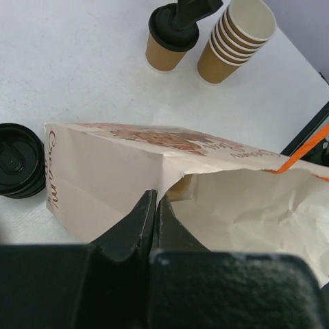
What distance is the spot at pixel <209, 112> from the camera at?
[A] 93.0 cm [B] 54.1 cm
B
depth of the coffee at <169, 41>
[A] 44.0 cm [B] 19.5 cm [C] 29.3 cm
A
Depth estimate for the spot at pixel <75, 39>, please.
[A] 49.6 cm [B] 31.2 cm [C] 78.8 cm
A
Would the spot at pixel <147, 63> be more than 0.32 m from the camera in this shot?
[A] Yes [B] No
A
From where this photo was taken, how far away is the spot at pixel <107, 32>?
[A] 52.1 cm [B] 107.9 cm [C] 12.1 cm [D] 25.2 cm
A
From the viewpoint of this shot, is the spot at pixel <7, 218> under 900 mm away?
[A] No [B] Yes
B
